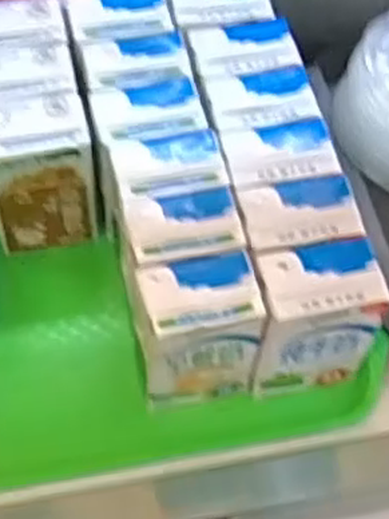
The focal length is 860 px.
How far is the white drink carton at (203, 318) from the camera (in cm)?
49.2
